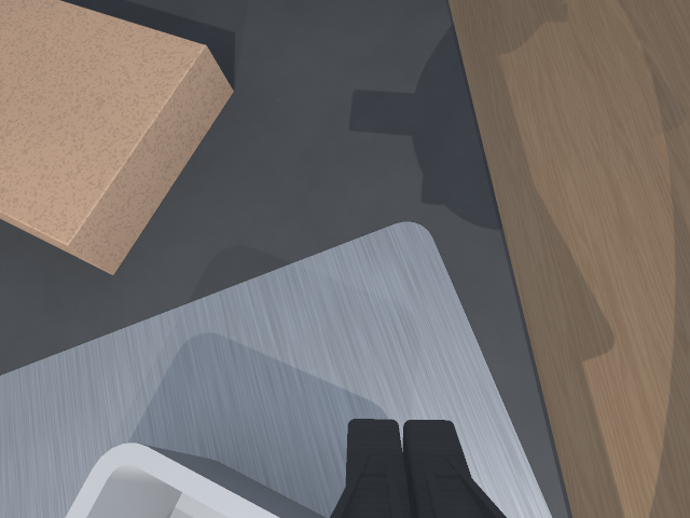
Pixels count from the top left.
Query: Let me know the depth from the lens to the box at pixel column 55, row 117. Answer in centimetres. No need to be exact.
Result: 34
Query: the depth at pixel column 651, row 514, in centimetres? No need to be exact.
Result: 100
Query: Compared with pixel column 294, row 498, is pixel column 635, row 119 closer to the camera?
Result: No.
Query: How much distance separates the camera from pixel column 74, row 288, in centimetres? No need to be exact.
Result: 34
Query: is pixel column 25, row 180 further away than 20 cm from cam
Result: Yes.
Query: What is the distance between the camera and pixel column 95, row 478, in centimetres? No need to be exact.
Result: 23
